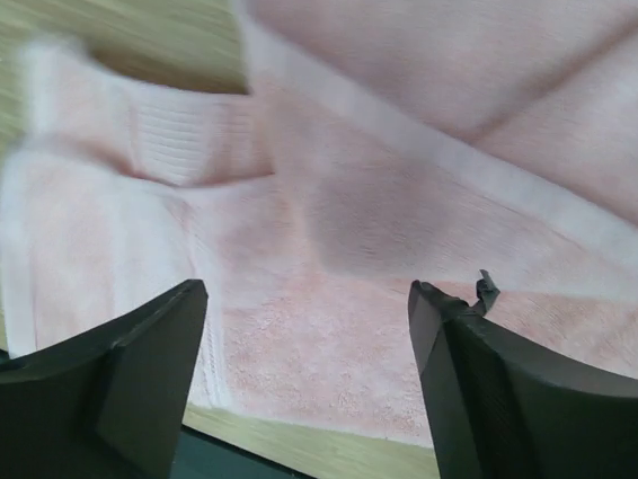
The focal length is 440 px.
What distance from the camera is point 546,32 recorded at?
0.575 feet

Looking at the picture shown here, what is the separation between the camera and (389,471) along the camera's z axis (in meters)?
0.28

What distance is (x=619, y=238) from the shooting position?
0.665ft

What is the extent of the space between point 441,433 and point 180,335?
7.5cm

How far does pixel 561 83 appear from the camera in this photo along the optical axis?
18.2cm

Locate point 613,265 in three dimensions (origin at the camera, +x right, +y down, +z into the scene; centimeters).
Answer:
(13.9, 1.2, 20.8)

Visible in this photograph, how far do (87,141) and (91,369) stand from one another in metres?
0.19

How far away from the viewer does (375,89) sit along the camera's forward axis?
0.19 metres

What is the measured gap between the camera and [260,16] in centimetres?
18.9

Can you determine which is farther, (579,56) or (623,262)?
(623,262)

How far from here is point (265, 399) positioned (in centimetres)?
27.7

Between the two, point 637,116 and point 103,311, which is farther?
point 103,311

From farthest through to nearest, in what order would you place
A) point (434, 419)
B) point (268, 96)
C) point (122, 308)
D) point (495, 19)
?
1. point (122, 308)
2. point (268, 96)
3. point (495, 19)
4. point (434, 419)

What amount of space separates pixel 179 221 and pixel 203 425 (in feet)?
0.49

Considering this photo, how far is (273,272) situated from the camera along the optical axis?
0.24 metres

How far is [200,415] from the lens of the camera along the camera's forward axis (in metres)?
0.29

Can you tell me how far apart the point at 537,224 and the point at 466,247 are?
33 mm

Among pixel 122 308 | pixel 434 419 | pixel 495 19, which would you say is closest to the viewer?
pixel 434 419

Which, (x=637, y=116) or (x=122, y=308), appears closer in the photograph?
(x=637, y=116)

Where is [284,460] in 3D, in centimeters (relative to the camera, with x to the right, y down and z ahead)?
(-2.3, 14.9, 29.6)

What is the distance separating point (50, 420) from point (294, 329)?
0.19 meters

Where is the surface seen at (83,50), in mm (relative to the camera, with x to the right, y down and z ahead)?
(-113, -91, 207)

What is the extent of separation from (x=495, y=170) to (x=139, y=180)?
0.18 metres
